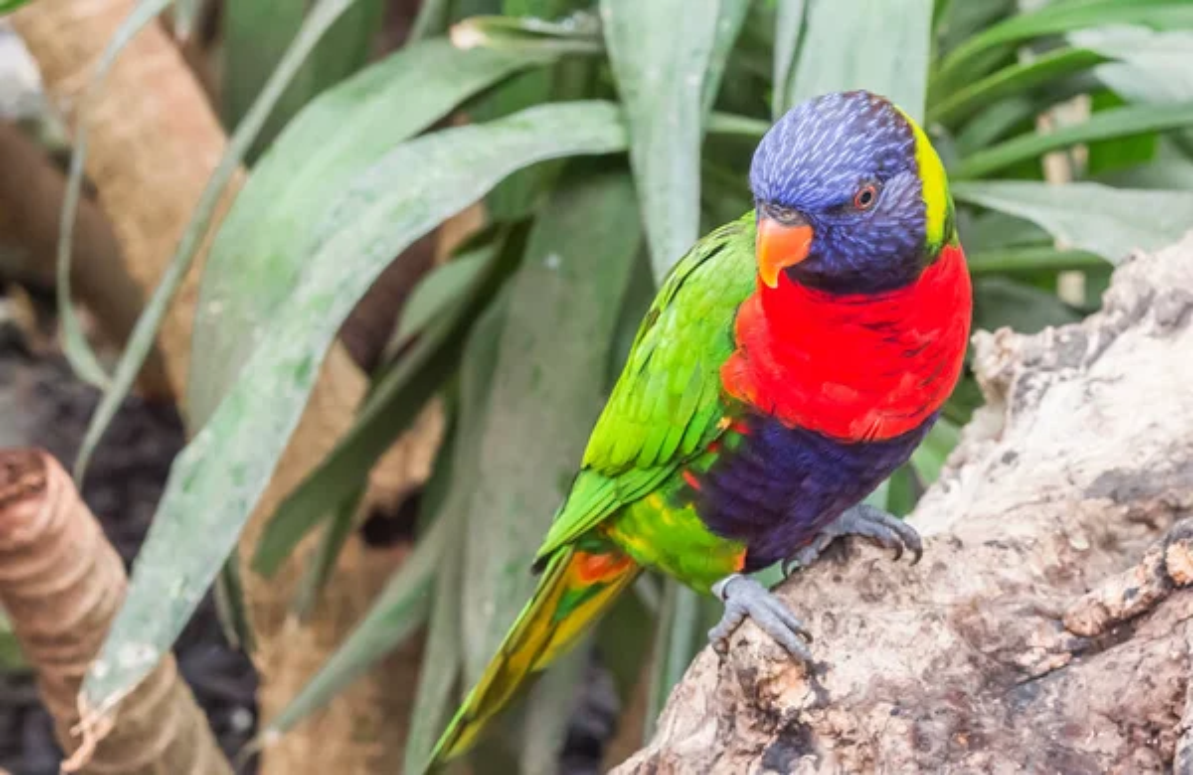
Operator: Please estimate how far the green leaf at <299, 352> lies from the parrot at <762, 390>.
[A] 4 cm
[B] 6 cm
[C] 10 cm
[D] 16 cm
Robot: [D] 16 cm
